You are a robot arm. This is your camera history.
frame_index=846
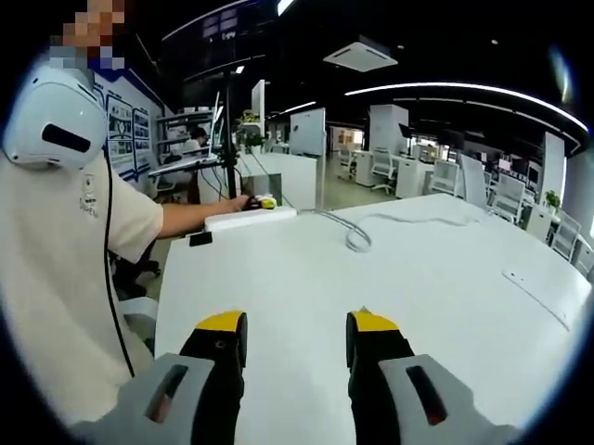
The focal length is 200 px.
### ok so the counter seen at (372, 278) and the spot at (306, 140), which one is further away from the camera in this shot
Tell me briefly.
That would be the spot at (306, 140).

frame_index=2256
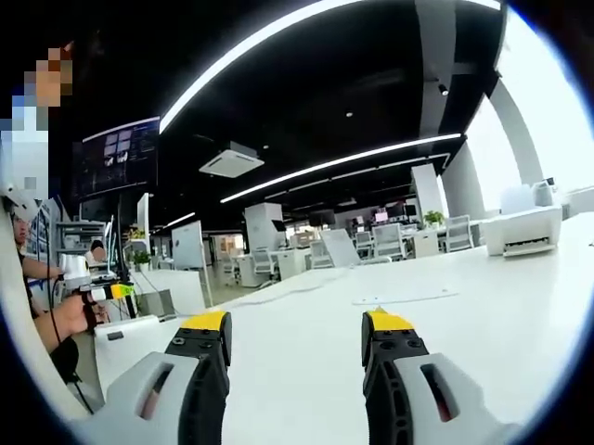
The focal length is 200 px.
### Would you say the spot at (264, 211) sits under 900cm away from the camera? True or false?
true

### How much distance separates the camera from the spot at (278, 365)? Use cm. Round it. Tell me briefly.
The spot at (278, 365) sits about 25cm away.

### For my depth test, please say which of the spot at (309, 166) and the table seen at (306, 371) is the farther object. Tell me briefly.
It's the spot at (309, 166).

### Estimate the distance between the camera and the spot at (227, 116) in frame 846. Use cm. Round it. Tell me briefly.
Estimated at 71cm.

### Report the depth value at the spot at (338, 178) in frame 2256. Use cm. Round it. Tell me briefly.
Around 482cm.

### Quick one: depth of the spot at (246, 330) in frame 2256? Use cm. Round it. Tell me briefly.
Maybe 40cm.

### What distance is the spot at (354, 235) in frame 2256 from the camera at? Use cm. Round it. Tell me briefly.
Around 528cm.

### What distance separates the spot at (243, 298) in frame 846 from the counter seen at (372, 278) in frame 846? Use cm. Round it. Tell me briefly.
About 18cm apart.

